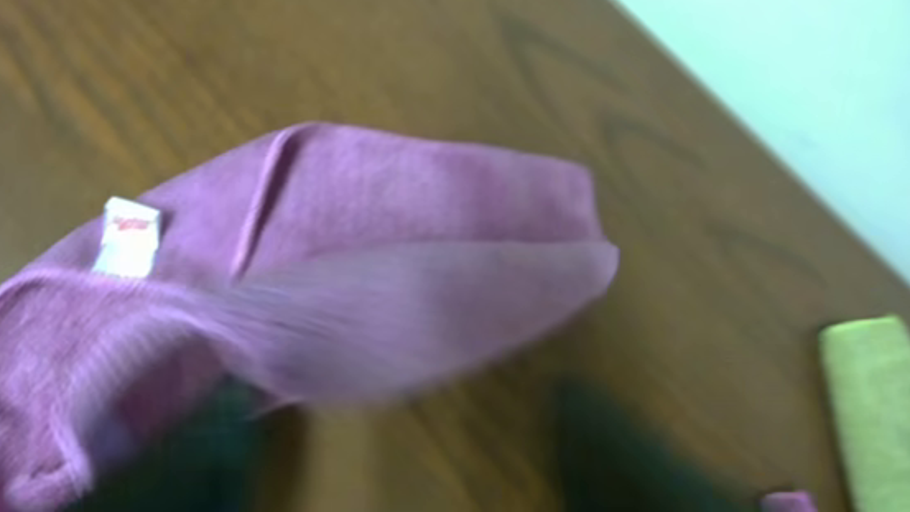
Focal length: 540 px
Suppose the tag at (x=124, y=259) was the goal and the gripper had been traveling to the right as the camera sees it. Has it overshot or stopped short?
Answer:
overshot
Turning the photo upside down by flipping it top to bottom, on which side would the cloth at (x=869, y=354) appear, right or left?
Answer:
right
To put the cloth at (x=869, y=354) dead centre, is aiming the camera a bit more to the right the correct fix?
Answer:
yes
